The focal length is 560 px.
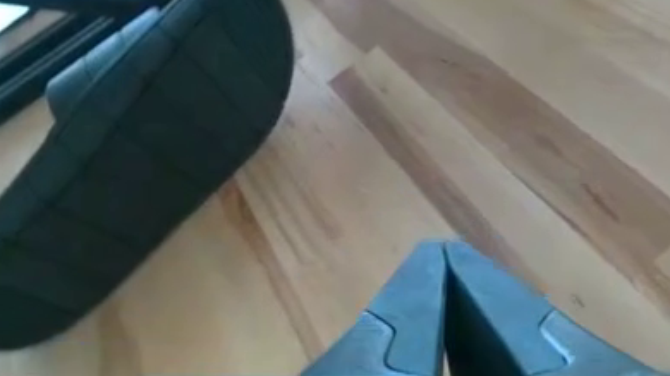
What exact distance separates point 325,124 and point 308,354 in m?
0.15

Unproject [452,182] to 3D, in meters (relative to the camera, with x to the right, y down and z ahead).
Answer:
(0.066, -0.003, 0.306)

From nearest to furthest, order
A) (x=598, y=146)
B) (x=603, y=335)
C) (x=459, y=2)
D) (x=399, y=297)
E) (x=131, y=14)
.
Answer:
(x=399, y=297) < (x=603, y=335) < (x=598, y=146) < (x=459, y=2) < (x=131, y=14)

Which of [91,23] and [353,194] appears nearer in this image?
[353,194]

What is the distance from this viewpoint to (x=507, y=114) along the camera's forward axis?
0.32m

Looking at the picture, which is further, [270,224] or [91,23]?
[91,23]

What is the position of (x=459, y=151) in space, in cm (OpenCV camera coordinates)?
(7.2, -2.1, 31.6)

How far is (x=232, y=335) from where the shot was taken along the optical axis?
31.2cm

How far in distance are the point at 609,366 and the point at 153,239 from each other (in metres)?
0.33

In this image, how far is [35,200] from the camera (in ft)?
0.98

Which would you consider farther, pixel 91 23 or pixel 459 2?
pixel 91 23

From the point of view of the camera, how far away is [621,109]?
287 millimetres

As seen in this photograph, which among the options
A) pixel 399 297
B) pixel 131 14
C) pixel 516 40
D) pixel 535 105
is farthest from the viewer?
pixel 131 14

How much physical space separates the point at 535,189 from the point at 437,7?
0.573ft

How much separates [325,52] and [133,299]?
0.21 metres

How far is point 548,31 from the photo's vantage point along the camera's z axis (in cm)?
33.7

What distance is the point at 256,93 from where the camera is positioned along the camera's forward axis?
35.8 cm

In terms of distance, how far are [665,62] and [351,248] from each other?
0.668ft

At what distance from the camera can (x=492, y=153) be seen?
1.002 ft

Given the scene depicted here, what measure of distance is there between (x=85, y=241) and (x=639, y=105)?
1.032 feet

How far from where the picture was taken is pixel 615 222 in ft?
0.84

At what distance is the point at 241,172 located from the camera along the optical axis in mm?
380

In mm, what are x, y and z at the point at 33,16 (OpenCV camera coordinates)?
(-322, -186, 624)
